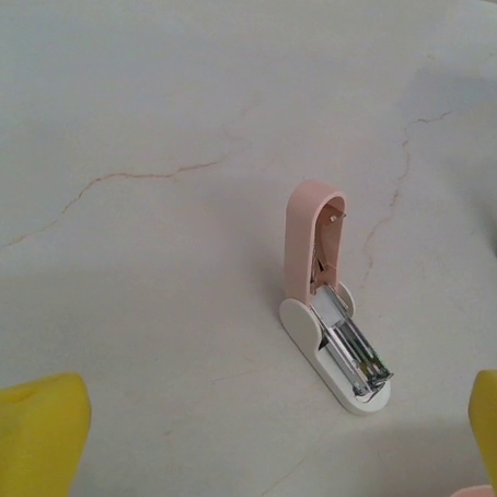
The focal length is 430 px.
forward end effector travel left to the opened pink stapler @ (332, 322) (centimetres) = 9.3
the opened pink stapler @ (332, 322) L/R of the jaws = right
